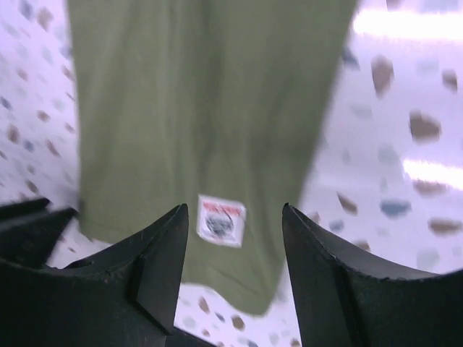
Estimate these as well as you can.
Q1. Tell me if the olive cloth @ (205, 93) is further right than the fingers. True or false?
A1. False

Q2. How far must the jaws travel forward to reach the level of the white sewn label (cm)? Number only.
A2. 5.5

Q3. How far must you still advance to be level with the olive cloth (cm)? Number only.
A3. 10.8

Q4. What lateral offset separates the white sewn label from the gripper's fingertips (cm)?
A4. left by 1.3

